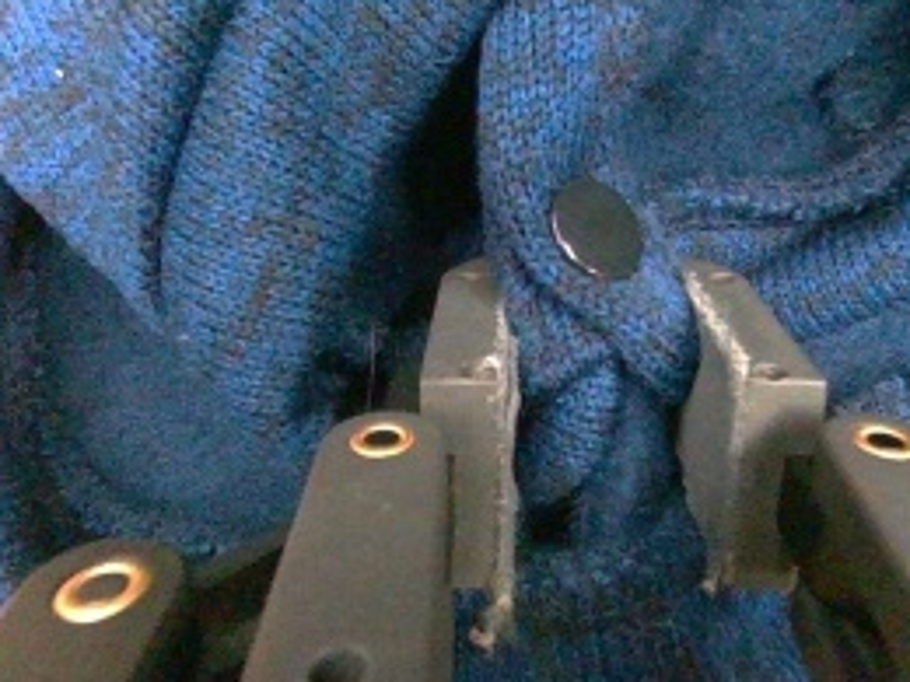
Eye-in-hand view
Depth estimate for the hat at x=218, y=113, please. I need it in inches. ~3.4 inches
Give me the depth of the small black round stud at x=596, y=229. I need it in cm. ~9.0 centimeters
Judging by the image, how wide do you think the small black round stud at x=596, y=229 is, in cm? ~1.3 centimeters
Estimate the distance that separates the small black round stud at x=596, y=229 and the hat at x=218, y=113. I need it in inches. ~1.8 inches
